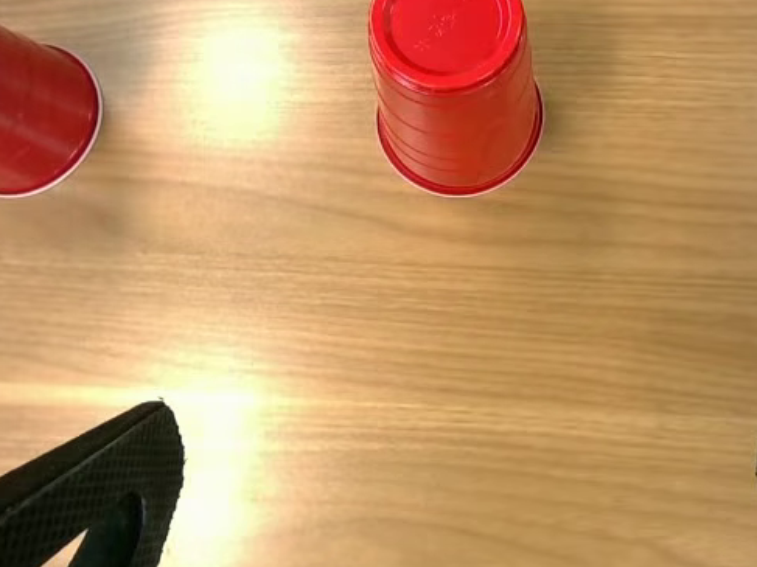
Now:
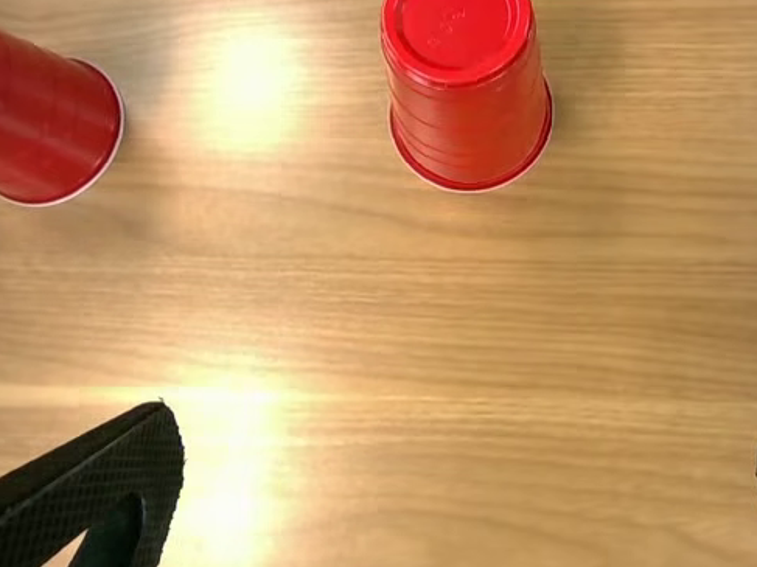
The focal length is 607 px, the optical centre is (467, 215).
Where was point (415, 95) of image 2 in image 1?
[402, 99]
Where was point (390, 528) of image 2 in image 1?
[366, 537]
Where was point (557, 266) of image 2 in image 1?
[542, 274]
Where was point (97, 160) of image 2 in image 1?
[73, 151]
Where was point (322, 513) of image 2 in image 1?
[296, 520]
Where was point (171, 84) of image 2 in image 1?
[153, 75]
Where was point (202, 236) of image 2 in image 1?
[181, 234]
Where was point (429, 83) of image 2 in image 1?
[416, 87]
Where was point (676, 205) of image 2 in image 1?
[665, 216]
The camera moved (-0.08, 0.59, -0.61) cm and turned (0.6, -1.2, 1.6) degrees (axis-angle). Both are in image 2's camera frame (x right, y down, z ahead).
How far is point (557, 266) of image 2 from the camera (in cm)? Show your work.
Match in image 1: (542, 274)
Lens distortion: small
With the camera's turn undone = (542, 274) rotated by (-0.6, 1.2, -1.6) degrees = (557, 278)
Disparity in y = 278 - 266 = 12 px
Pixels from centre = 278 - 215 = 63 px
Depth = (focal length · move down - pixels from centre · move ahead) / disparity = (607 · 0.59 - 63 · (-0.61)) / 12 = (358.13 - (-38.43)) / 12 = 396.56 / 12 = 33.0 cm
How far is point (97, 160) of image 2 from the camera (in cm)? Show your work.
Match in image 1: (73, 151)
Lens distortion: small
With the camera's turn undone = (73, 151) rotated by (-0.6, 1.2, -1.6) degrees = (90, 169)
Disparity in y = 169 - 160 = 9 px, too small to triangulate
Depth ≈ 35.6 cm
